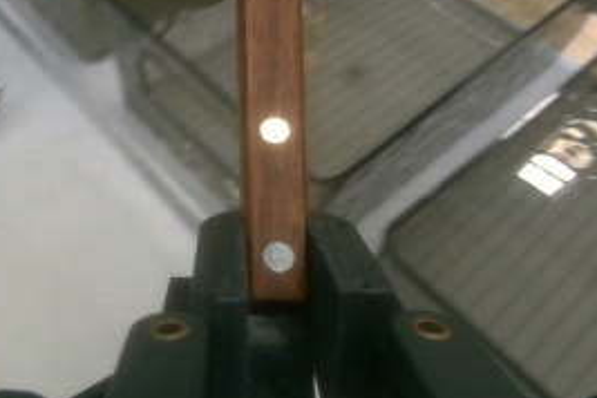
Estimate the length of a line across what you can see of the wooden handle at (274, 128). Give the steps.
Actual span ~ 1.1 cm
Edges: (242, 130), (303, 128)
Span in pixels = sqrt((303 - 242)**2 + (130 - 128)**2) = 61 px
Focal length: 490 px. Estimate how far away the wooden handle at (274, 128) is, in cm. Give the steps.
Distance from the camera = focal length * actual span / span in pixels = 490 * 1.1 / 61 = 8.8 cm
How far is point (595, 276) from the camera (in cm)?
24.4
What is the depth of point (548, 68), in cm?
31.5
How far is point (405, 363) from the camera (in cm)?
6.3
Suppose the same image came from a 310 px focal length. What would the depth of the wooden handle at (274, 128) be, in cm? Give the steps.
Distance from the camera = focal length * actual span / span in pixels = 310 * 1.1 / 61 = 5.6 cm
